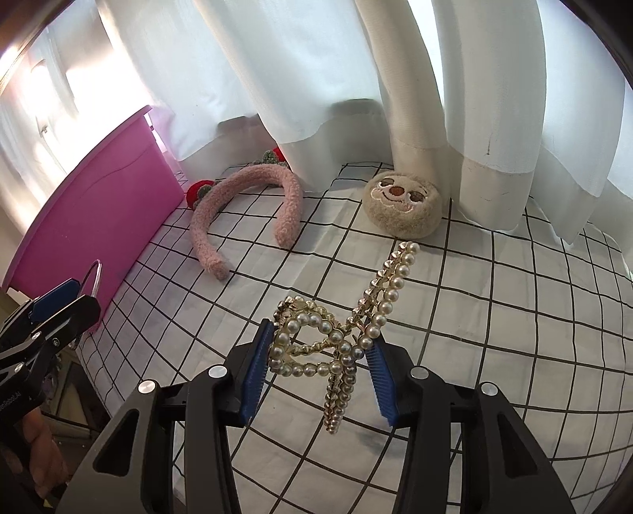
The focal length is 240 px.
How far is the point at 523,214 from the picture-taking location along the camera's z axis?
18.8 cm

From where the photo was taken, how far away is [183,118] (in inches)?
10.99

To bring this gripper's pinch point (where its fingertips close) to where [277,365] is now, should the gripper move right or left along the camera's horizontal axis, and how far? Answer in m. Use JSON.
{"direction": "left", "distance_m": 0.020}

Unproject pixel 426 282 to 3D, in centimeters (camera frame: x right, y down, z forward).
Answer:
(8.6, 1.0, 18.2)

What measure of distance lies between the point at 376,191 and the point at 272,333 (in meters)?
0.153

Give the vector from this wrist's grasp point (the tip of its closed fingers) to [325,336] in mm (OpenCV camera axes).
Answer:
(4, 14, 49)

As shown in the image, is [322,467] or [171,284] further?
[171,284]

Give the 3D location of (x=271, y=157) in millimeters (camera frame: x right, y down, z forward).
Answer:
(-60, -142, 281)

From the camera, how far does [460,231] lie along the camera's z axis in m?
0.199

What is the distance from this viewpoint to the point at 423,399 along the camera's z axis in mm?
62

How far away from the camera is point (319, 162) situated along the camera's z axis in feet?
0.825

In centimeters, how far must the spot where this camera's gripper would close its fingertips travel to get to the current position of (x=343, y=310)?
6.0

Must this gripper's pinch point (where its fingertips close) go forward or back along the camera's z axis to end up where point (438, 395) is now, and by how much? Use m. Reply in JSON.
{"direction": "back", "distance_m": 0.066}

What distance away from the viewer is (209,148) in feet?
1.152

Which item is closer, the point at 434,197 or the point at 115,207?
the point at 434,197

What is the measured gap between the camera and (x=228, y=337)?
0.643ft

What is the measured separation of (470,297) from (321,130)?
0.742 feet

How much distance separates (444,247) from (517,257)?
0.250 ft

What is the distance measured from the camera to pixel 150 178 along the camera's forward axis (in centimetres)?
29.6

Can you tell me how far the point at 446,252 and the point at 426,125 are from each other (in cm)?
10.9

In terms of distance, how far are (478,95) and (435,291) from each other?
0.153 meters

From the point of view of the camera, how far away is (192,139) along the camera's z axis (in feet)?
1.030

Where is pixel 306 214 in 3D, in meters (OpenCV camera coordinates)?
(-0.013, -0.061, 0.261)

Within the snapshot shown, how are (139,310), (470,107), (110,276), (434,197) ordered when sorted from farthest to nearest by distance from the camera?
1. (110,276)
2. (139,310)
3. (434,197)
4. (470,107)

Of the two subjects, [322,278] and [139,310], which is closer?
[322,278]

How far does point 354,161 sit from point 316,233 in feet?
0.449

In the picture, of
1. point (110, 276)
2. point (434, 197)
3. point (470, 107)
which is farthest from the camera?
point (110, 276)
